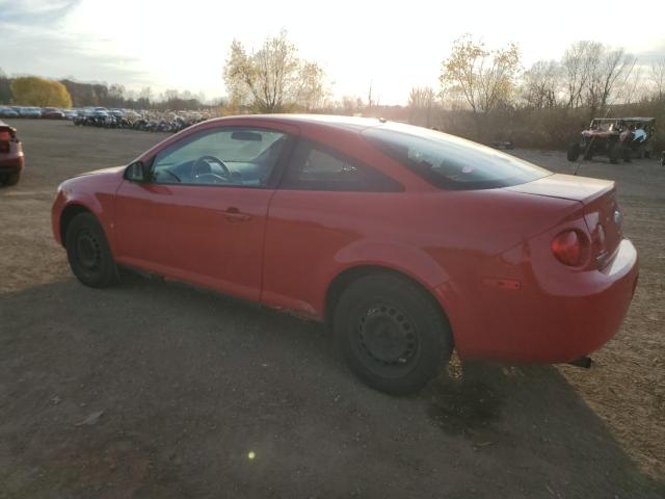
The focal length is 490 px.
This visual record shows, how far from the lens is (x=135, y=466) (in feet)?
7.18

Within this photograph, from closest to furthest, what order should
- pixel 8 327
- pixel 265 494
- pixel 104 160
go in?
pixel 265 494 → pixel 8 327 → pixel 104 160

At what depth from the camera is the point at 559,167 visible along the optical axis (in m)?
19.4

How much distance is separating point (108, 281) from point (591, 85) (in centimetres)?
4852

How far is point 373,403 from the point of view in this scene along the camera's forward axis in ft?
8.91

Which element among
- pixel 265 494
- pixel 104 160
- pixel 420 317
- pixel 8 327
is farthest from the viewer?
pixel 104 160

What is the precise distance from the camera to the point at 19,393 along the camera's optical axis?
2.72 metres

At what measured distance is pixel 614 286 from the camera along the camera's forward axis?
2365 mm

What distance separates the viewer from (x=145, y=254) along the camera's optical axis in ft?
12.4

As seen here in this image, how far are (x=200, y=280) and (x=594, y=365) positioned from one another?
8.98 feet

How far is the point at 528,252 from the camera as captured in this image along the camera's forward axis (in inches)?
88.7

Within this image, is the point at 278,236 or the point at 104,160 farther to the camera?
the point at 104,160

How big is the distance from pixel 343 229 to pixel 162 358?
148cm

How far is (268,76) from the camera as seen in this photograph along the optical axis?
40.4m

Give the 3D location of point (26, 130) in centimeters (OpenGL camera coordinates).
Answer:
(-2357, 916, -3759)

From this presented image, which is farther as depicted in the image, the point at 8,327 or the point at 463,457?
the point at 8,327

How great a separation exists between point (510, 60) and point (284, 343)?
39.9 metres

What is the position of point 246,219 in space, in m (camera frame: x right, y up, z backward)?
(-0.54, 0.19, -3.10)

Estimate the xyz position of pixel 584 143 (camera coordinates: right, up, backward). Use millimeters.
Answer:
(11092, 4643, -21484)

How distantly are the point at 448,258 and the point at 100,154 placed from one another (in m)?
19.0

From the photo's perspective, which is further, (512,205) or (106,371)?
(106,371)

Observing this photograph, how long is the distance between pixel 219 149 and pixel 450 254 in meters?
2.05

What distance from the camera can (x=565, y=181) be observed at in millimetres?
2965
